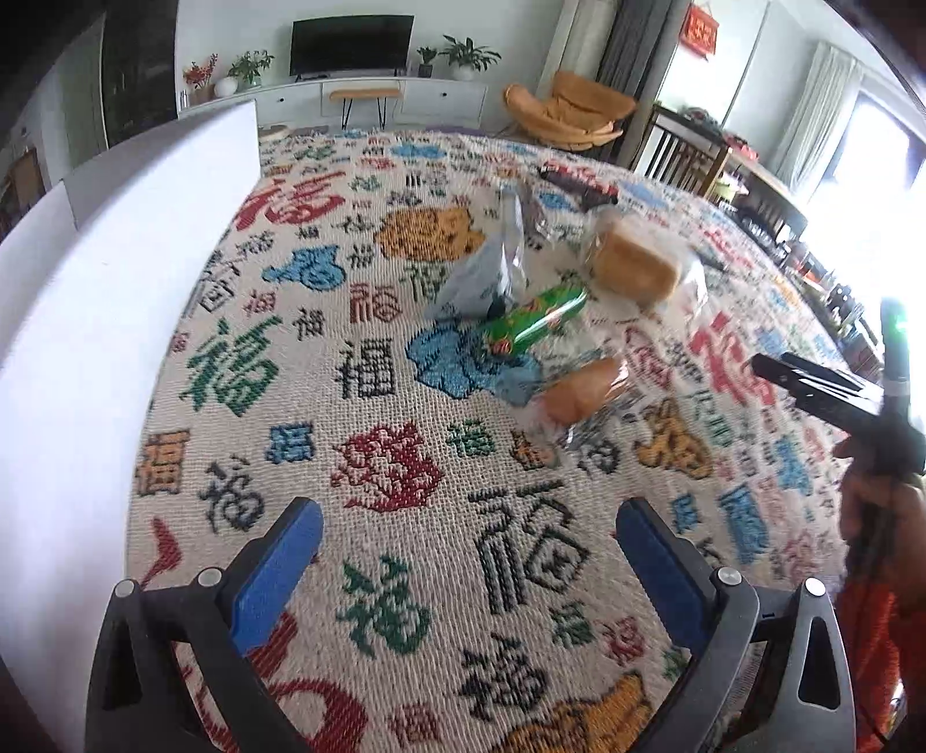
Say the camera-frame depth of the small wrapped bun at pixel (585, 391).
About 17.3 cm.
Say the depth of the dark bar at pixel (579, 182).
About 36.9 cm.
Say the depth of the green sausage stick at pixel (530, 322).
About 19.2 cm.
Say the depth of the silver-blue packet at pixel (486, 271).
About 19.2 cm.
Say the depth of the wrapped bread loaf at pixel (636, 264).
About 23.5 cm.
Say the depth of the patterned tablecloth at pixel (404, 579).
About 12.8 cm.
